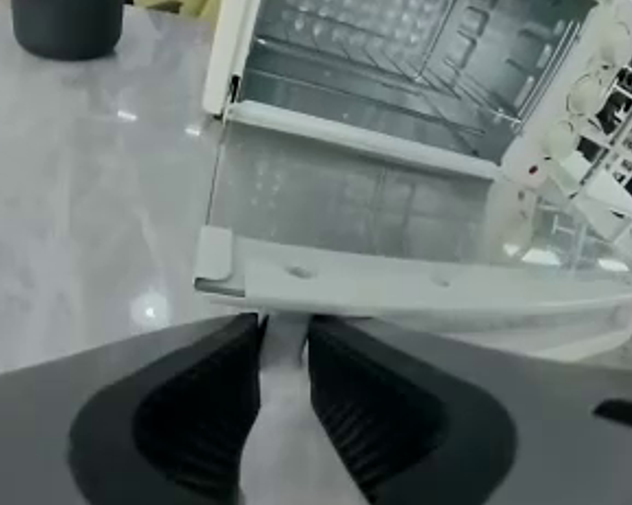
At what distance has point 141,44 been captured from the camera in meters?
0.349

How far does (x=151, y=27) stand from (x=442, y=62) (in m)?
0.478

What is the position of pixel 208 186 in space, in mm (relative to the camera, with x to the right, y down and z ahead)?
(-79, -47, 233)

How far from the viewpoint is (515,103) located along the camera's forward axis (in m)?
0.335

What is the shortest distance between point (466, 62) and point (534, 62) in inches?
4.89

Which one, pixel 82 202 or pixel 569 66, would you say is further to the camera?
pixel 569 66

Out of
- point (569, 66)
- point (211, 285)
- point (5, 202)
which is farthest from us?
point (569, 66)

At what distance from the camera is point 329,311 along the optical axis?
0.343 feet

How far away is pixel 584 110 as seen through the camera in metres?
0.294

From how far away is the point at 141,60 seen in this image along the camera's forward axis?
32.1 centimetres

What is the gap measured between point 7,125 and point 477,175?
47.5cm

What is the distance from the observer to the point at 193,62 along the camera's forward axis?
36.1 centimetres

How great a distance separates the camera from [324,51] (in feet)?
1.435

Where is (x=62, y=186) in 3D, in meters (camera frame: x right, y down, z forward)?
(-0.168, -0.035, 0.181)

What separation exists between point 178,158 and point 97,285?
0.125 meters

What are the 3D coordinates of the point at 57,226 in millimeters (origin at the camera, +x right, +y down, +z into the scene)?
(-153, -7, 165)

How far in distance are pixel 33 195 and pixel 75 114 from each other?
105mm

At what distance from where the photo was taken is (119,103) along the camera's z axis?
0.839ft

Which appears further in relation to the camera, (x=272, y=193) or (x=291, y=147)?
(x=291, y=147)

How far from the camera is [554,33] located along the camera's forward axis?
26.8 cm

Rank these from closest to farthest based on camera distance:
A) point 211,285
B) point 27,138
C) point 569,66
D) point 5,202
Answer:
1. point 211,285
2. point 5,202
3. point 27,138
4. point 569,66

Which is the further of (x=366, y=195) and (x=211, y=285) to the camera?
(x=366, y=195)

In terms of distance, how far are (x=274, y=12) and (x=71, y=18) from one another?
0.913ft
